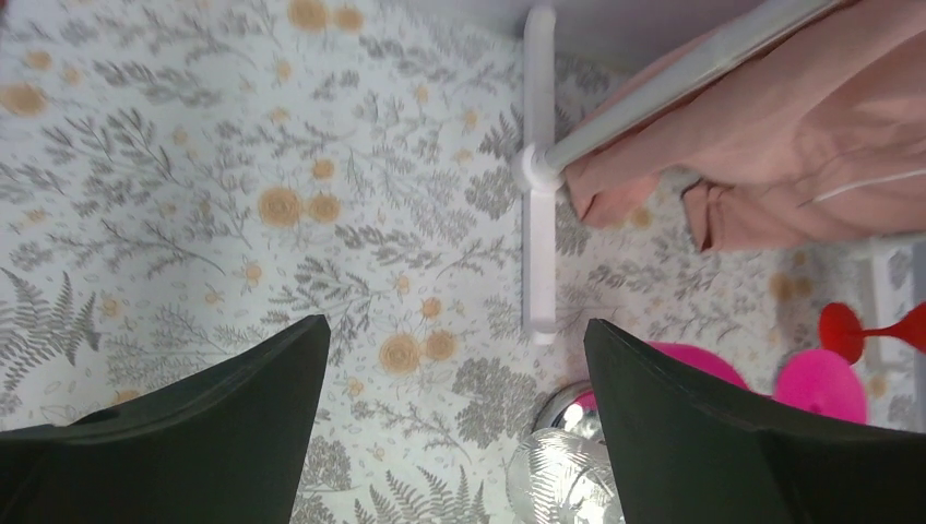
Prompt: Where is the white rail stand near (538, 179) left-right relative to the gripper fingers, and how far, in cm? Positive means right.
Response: 7.9

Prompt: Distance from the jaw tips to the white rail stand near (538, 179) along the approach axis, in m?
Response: 0.306

